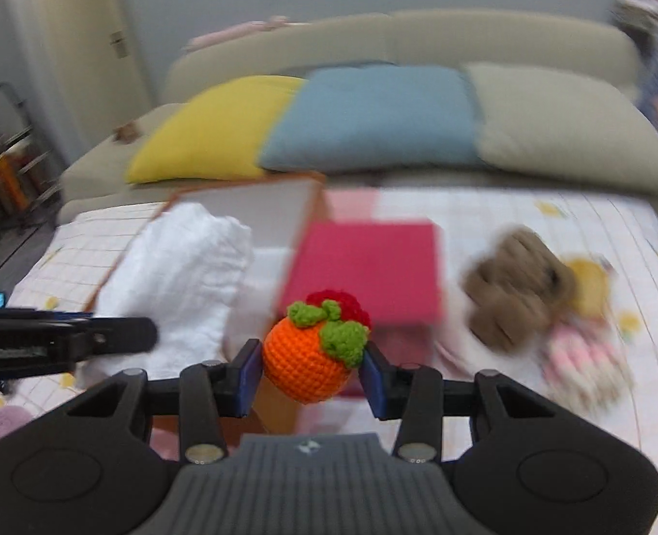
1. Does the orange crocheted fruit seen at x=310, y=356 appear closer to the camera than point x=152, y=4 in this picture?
Yes.
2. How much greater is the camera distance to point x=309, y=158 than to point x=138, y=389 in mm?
Approximately 576 mm.
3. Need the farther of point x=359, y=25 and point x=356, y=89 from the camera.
Point x=359, y=25.
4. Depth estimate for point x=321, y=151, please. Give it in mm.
Approximately 638 mm.
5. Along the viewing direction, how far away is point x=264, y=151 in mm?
Approximately 673 mm.
